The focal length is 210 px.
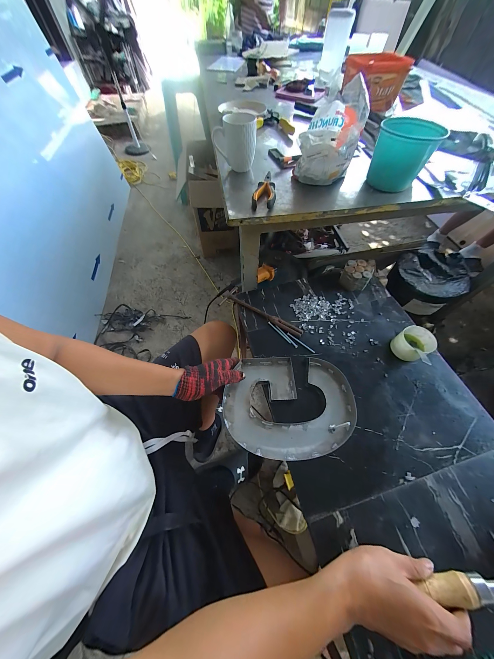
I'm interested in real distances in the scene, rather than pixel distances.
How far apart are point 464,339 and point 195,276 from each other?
5.300 feet

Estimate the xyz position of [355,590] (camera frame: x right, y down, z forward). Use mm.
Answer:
(131, 315, 256)

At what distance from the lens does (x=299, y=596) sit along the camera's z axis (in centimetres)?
25.8

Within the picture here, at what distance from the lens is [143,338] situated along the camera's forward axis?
1.188 metres

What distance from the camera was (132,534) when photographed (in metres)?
0.349

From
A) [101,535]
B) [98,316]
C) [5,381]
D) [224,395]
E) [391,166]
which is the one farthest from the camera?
[98,316]

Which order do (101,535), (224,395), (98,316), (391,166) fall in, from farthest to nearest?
1. (98,316)
2. (391,166)
3. (224,395)
4. (101,535)

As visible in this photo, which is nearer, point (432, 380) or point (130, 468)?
point (130, 468)

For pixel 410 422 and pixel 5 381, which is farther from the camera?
pixel 410 422

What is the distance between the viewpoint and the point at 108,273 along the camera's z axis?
1380 mm

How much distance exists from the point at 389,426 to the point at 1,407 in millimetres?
573

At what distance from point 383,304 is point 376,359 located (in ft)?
0.562

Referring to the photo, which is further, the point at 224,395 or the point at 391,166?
the point at 391,166

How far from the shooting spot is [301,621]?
240mm

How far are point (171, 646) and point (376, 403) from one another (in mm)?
451

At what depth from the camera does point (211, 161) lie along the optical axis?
132.0 cm

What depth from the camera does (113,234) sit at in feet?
5.124

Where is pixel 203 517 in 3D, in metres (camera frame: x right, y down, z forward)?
(-0.081, 0.348, 0.392)

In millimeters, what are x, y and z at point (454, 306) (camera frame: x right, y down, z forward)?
(1119, -125, 1140)

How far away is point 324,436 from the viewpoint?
1.337ft

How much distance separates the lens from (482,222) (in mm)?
1415

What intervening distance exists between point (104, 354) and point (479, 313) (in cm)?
188.1

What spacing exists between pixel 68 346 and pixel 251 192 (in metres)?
0.513
